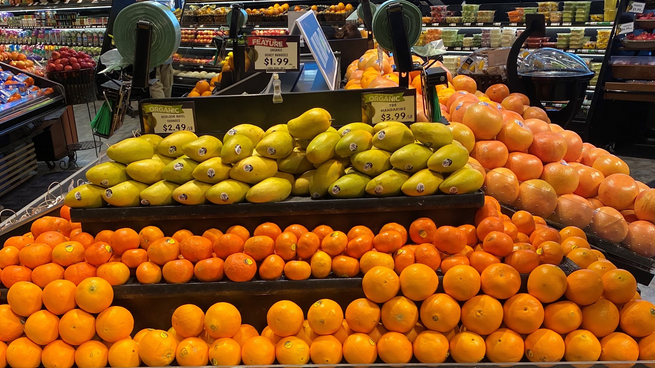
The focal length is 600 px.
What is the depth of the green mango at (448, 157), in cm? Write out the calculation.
Opposite edges: (428, 169), (466, 149)
Actual size ≈ 12.4 cm
Size in the image = sqrt((466 - 428)^2 + (169 - 149)^2) = 43 px
Depth = focal length * actual size / size in the image = 600 * 12.4 / 43 = 173.0 cm
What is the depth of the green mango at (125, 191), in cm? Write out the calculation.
Opposite edges: (106, 189), (145, 188)
Actual size ≈ 12.0 cm
Size in the image = sqrt((145 - 106)^2 + (189 - 188)^2) = 39 px
Depth = focal length * actual size / size in the image = 600 * 12.0 / 39 = 184.6 cm
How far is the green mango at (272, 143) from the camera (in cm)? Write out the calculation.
Opposite edges: (255, 146), (293, 146)
Actual size ≈ 11.5 cm
Size in the image = 293 - 255 = 38 px
Depth = focal length * actual size / size in the image = 600 * 11.5 / 38 = 181.6 cm
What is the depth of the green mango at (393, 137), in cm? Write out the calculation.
Opposite edges: (373, 146), (409, 129)
Actual size ≈ 12.1 cm
Size in the image = sqrt((409 - 373)^2 + (146 - 129)^2) = 40 px
Depth = focal length * actual size / size in the image = 600 * 12.1 / 40 = 181.5 cm
